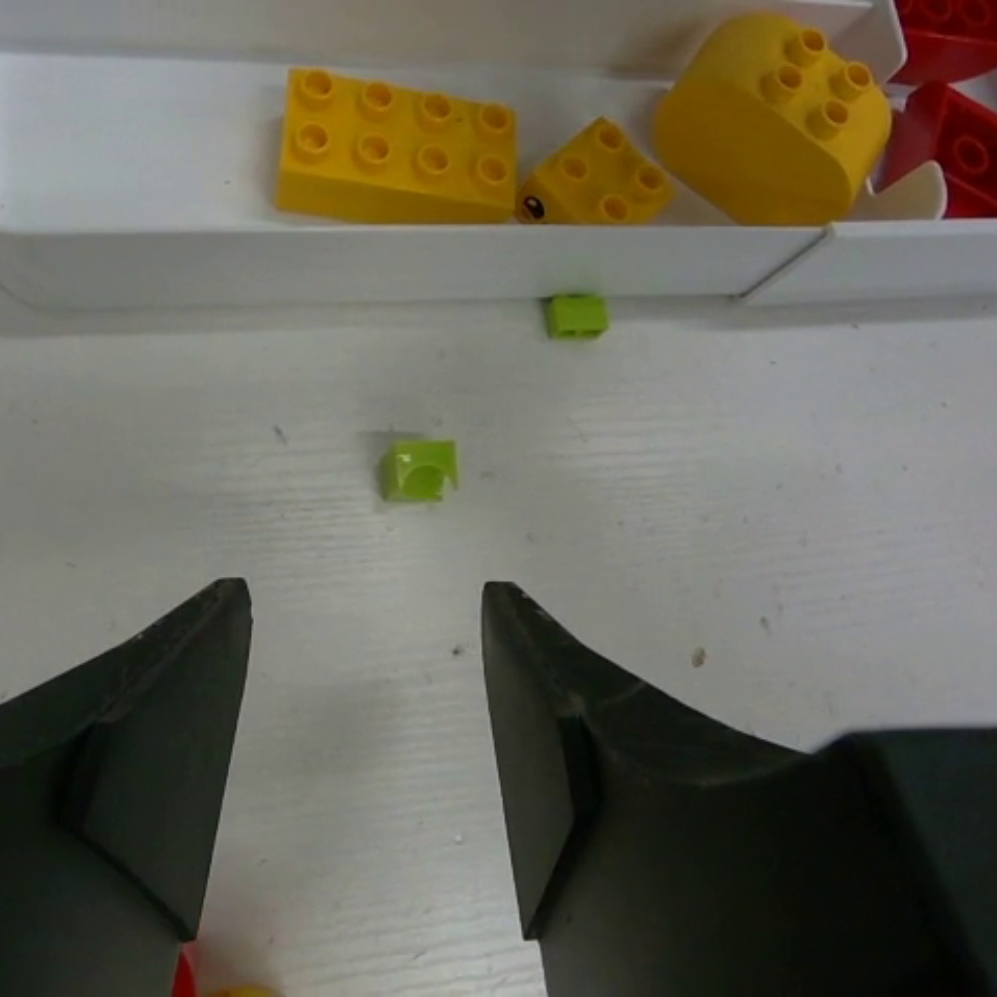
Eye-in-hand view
Relative to the yellow brick seen at column 376, row 150, the lime green brick seen at column 418, row 466 is, in the camera's directions, 0.4 inches right, 3.3 inches down and 0.4 inches back.
Looking at the white plastic tray seen at column 115, row 167, you'd find the gripper off to the right in this shot.
Toward the white plastic tray seen at column 115, row 167, the lime green brick seen at column 418, row 466 must move in the image in this vertical direction: up.
